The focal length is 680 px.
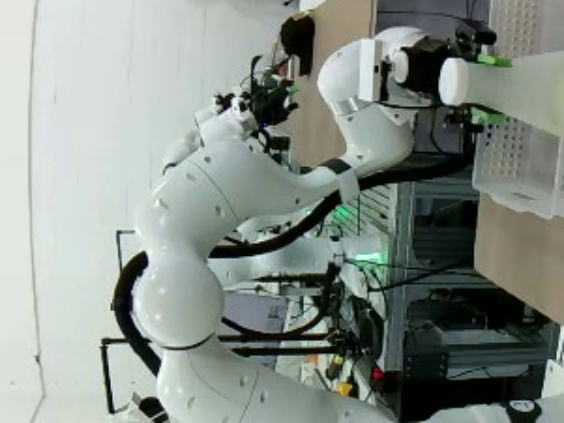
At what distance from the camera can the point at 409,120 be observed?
92.9 centimetres

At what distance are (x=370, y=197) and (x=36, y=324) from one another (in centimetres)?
356.9

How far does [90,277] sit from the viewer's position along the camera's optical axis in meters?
4.901

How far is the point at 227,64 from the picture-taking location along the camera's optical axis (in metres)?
4.915

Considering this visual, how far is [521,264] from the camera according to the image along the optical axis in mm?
879

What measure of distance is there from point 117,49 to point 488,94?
4.374 m

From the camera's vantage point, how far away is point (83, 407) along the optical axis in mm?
4775

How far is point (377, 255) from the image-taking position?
1.948 m

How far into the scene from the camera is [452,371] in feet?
6.632

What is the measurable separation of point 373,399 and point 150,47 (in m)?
3.545

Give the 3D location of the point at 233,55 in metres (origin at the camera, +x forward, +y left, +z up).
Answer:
(4.917, 0.370, 1.151)

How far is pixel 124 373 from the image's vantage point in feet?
15.131

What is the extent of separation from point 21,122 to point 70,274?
3.805 ft

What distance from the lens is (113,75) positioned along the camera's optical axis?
187.22 inches

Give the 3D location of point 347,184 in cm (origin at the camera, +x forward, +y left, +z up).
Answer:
(91.0, -8.7, 3.7)

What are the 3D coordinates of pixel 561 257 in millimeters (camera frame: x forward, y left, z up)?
(778, -339, -52)

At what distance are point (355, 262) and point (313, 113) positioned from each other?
66.8 cm
